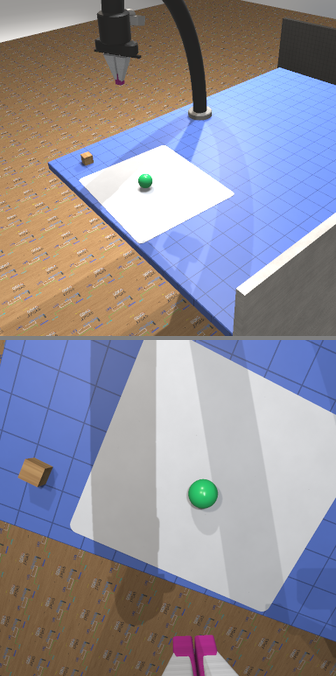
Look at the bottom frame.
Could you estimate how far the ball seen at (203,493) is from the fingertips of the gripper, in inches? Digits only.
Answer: 11.2
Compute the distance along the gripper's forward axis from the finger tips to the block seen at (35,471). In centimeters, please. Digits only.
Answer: 29.7
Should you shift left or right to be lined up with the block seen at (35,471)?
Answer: left
